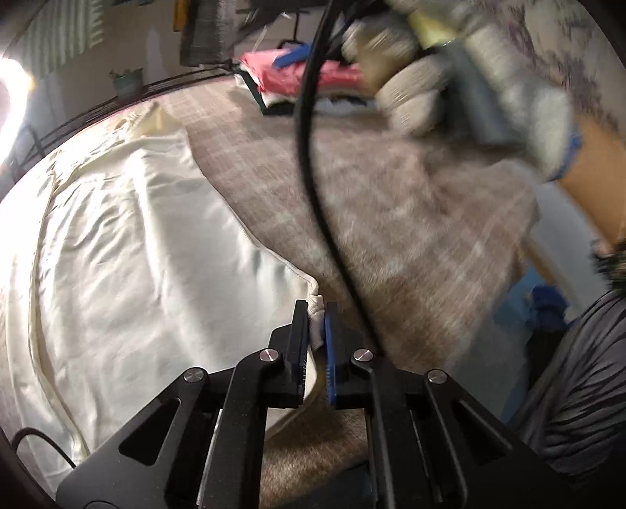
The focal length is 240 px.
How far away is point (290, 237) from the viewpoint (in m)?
0.187

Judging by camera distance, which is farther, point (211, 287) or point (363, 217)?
point (363, 217)

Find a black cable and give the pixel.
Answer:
[304,156]

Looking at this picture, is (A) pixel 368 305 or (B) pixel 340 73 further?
(B) pixel 340 73

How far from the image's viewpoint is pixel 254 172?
0.754ft

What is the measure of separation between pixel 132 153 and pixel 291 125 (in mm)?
218

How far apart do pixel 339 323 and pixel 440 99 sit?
0.113 meters

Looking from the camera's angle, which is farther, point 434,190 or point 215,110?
point 215,110

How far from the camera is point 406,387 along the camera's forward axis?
0.212 ft

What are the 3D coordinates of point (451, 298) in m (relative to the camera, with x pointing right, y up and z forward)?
(0.113, -0.042, 0.170)

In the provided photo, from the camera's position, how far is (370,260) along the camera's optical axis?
18.2cm

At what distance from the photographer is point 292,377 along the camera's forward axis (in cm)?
7.2

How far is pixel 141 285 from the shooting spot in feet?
0.449

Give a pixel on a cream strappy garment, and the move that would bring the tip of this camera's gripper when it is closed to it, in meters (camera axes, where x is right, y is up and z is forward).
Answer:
[129,251], offset (-0.147, 0.031, 0.020)

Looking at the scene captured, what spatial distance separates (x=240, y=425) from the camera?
1.81 inches

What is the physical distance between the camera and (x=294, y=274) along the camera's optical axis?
0.487ft

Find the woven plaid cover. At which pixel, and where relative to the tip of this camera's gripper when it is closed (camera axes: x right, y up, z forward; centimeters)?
[391,204], offset (7.7, 7.7, 9.3)

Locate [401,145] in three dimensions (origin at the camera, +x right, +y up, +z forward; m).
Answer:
(0.126, 0.145, 0.305)

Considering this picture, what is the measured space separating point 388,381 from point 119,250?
0.206 meters
